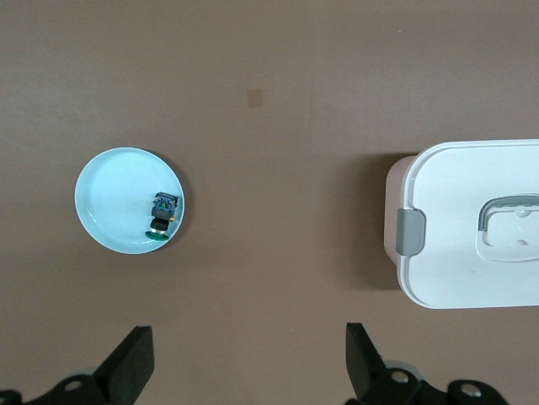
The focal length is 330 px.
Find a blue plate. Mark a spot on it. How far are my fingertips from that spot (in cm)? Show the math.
Where the fingertips would meet: pixel (251, 329), depth ≈ 16.4 cm
Blue plate: pixel (101, 210), depth ≈ 57.1 cm
Ahead = object depth - fingertip depth = 57.1 - 16.4 = 40.7 cm
Right of the fingertips ≈ -29.0 cm
Down from the fingertips ≈ -5.4 cm
Straight-line distance = sqrt(ahead^2 + right^2 + down^2) = sqrt(40.7^2 + (-29.0)^2 + (-5.4)^2) = 50.3 cm
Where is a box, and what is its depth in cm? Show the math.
Pixel: (472, 228)
Edge pixels: (461, 142), (461, 308)
Size in the image = 308 - 142 = 166 px
Physical size ≈ 23.8 cm
Depth = focal length * physical size / size in the image = 330 * 23.8 / 166 = 47.3 cm
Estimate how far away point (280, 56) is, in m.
0.543
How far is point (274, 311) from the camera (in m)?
0.622
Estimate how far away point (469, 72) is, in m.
0.558
